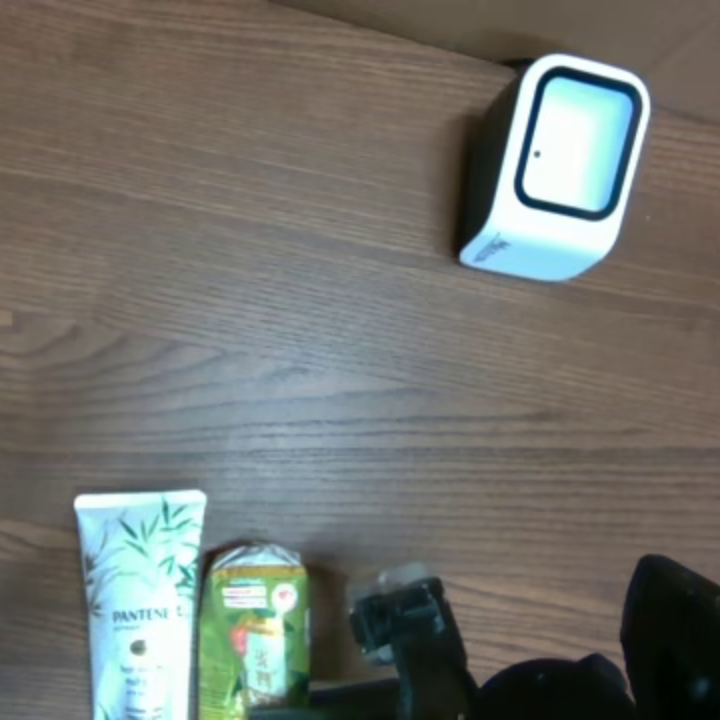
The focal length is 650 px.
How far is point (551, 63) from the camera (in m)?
0.388
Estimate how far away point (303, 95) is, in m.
0.455
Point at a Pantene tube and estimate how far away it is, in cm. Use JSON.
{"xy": [137, 527], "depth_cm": 38.3}
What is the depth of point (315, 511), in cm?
41.5
